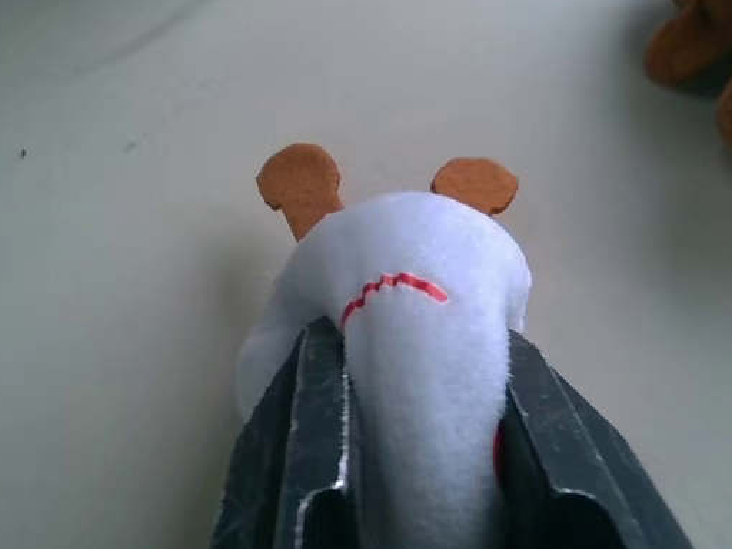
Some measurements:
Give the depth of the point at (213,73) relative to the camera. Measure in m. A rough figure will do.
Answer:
About 0.18 metres.
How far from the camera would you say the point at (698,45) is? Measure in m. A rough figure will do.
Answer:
About 0.16 metres.
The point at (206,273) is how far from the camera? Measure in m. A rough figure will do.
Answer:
About 0.13 metres.
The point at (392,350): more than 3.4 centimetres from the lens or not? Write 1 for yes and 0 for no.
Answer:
1
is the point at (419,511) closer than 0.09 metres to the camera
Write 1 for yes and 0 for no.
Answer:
1
